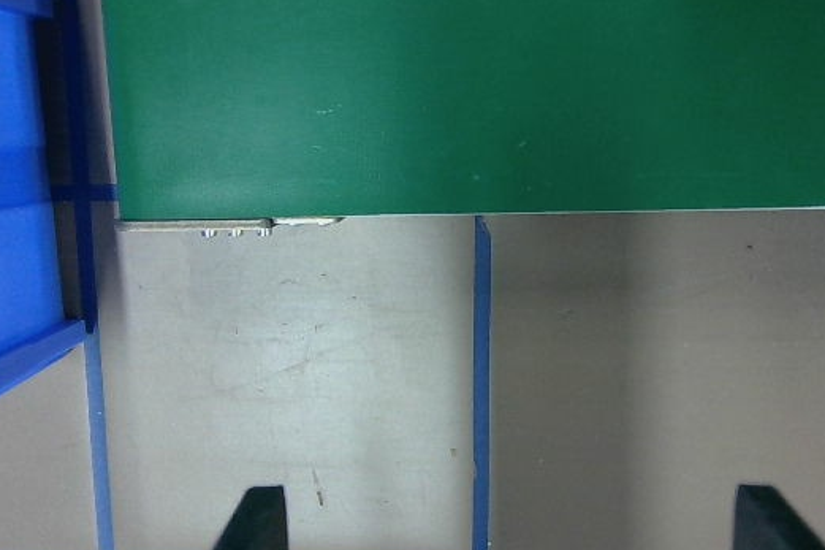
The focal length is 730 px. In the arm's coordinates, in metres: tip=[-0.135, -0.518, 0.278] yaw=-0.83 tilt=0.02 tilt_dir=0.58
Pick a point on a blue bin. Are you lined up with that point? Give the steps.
Blue bin: at (10, 328)
Where the gripper would land: (483, 286)
Offset right in the image ~ -0.252 m
Offset up in the image ~ -0.009 m
Image right, in the arm's axes = (cos(yaw), sin(yaw)) = (cos(-0.83), sin(-0.83)) = (0.675, -0.738)
Image up, in the arm's axes = (-sin(yaw), cos(yaw)) = (0.738, 0.675)
Move = offset right * image right + offset up * image up = -0.252 * (0.675, -0.738) + (-0.009) * (0.738, 0.675) = (-0.177, 0.180) m
Target = tip + move = (-0.135, -0.518) + (-0.177, 0.180) = (-0.312, -0.338) m
Distance to move = sqrt((-0.177)**2 + 0.180**2) = 0.252 m
Lined up (within 0.02 m)? 0.252 >= 0.02, so no
